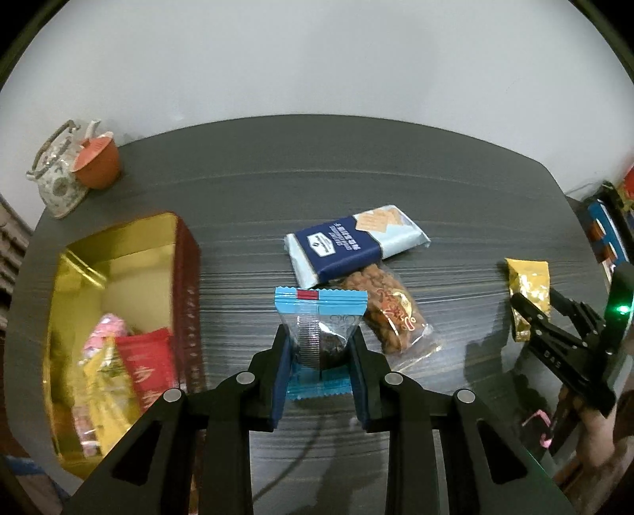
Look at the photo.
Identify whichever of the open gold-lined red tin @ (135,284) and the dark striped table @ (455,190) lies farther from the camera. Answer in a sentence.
I'd go with the dark striped table.

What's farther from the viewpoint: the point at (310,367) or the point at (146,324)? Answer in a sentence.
I'd go with the point at (146,324).

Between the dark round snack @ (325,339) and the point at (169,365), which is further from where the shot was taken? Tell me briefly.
The point at (169,365), by depth.

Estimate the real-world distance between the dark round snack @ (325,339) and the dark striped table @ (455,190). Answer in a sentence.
That's roughly 29.1 centimetres.

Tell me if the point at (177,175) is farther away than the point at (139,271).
Yes.

